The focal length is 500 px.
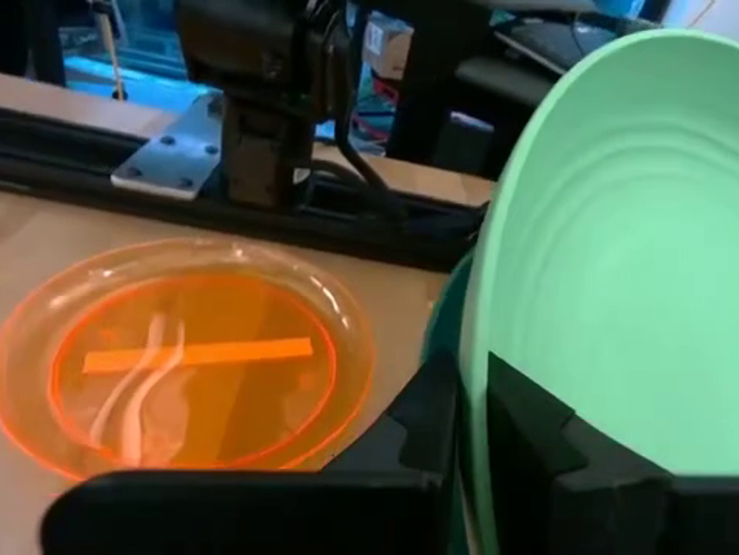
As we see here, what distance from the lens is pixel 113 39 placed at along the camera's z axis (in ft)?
6.17

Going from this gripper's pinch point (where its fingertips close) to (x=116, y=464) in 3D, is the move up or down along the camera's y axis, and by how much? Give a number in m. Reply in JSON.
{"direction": "down", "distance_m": 0.048}

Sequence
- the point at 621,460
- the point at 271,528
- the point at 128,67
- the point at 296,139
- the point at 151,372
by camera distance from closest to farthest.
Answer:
the point at 271,528 < the point at 621,460 < the point at 151,372 < the point at 296,139 < the point at 128,67

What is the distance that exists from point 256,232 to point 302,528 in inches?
11.51

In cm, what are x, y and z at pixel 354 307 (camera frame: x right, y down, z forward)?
(-0.8, 1.7, 27.9)

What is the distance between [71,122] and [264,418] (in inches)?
10.78

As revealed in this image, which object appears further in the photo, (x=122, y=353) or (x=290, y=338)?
(x=290, y=338)

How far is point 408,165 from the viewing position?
1.529 ft

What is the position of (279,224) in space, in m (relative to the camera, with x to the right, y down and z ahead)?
(-0.055, -0.033, 0.317)

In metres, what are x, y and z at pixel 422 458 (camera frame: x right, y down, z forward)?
(0.007, 0.022, 0.060)

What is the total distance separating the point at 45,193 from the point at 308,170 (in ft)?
0.51

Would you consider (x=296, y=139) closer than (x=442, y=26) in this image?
Yes

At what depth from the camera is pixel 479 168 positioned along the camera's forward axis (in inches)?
25.70

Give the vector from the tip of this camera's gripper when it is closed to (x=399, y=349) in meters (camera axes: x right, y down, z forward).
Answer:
(-0.003, 0.018, 0.157)

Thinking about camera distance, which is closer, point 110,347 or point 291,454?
point 291,454

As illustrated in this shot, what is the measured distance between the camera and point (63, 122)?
359 mm

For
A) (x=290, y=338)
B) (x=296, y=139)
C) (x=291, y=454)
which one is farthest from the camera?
(x=296, y=139)

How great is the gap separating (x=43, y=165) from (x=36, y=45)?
1.67m

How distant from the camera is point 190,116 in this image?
398 mm

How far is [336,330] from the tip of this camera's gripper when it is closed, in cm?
16.0

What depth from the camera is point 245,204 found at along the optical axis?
1.042ft

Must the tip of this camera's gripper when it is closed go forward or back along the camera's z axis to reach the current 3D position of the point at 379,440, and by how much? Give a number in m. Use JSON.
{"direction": "back", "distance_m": 0.042}

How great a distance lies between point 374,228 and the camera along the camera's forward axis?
330 mm

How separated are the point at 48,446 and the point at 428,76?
1.873 ft

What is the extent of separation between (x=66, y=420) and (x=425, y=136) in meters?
0.56

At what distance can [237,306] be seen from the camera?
0.27 m

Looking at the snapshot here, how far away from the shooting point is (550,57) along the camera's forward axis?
1.942 ft
